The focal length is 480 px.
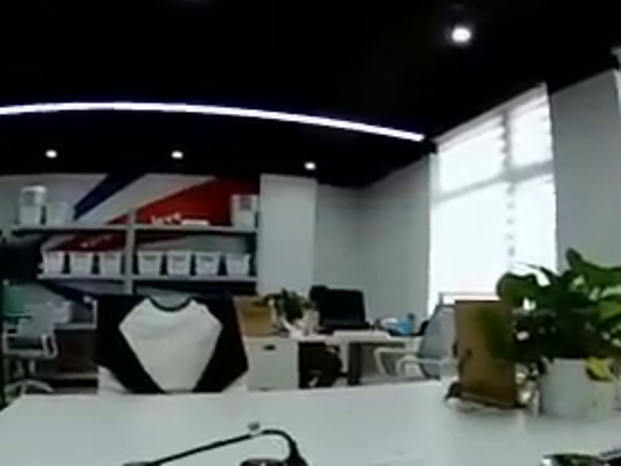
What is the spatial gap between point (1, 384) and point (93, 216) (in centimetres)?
240.8

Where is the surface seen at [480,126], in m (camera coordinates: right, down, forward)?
(1.451, -0.979, 3.878)

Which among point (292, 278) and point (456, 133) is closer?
point (456, 133)

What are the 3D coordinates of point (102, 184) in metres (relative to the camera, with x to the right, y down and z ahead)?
(-2.431, -0.651, 5.159)

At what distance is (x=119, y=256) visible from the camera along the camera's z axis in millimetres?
4818

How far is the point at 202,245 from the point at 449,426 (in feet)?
15.11

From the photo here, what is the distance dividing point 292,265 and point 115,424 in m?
4.55

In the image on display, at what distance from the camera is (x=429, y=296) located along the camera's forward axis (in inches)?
172.74

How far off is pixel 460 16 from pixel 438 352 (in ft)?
7.40

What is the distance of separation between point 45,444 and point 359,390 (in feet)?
2.64

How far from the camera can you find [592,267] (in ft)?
2.88

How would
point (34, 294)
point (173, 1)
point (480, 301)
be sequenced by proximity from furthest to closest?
point (34, 294), point (173, 1), point (480, 301)

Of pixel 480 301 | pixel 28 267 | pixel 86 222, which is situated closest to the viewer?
pixel 480 301

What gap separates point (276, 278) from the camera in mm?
5222

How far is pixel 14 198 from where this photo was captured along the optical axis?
4757mm

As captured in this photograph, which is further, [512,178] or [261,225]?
[261,225]

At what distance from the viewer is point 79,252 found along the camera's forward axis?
4717 mm

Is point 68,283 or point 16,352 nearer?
point 16,352

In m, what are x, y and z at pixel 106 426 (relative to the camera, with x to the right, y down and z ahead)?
(-0.382, 0.334, 0.751)

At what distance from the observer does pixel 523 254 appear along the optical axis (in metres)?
3.23

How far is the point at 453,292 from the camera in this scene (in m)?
4.03

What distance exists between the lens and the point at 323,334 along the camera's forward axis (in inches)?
121.81

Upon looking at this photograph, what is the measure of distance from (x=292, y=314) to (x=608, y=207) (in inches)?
88.41
